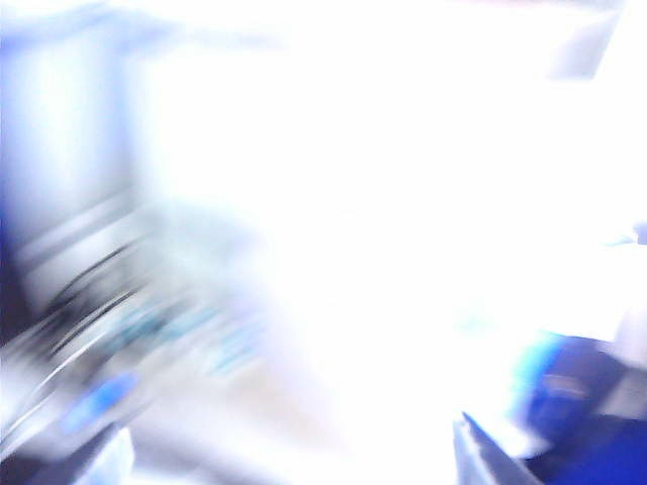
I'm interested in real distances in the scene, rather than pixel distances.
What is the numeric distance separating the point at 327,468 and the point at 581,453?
0.386m

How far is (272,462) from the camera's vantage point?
585mm

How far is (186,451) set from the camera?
1.908 feet

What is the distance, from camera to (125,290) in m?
0.757

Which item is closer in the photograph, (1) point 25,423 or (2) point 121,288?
(1) point 25,423

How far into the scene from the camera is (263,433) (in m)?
0.616

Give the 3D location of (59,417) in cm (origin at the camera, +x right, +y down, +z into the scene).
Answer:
(-33.7, 21.5, 56.9)

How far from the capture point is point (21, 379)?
59.7cm

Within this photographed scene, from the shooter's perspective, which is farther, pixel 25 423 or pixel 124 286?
pixel 124 286

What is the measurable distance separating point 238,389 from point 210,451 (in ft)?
0.306

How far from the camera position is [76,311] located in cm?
70.5

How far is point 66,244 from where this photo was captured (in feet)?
2.396

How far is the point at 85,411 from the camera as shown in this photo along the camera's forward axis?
586mm

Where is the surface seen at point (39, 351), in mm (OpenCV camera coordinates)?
(-403, 148, 636)

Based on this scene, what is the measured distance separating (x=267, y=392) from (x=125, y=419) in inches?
7.36

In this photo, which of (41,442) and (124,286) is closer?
(41,442)

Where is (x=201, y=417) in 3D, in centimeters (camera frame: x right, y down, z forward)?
(-17.6, 23.6, 62.4)

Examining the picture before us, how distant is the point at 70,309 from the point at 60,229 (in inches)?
5.02

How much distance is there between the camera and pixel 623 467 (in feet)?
2.053

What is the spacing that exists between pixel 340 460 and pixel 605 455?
38.4cm

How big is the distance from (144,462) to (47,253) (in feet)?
1.185
